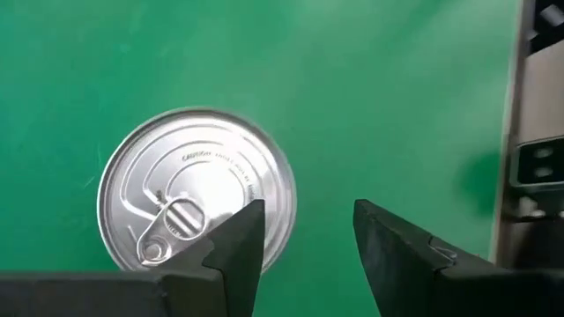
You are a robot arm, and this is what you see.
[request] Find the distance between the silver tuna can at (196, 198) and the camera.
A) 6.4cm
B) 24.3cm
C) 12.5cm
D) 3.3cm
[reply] C
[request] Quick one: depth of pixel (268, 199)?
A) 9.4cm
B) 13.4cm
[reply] B
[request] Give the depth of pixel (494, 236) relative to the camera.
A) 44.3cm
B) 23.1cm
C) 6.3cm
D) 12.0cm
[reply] B
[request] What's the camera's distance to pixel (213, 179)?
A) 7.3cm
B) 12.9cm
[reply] B
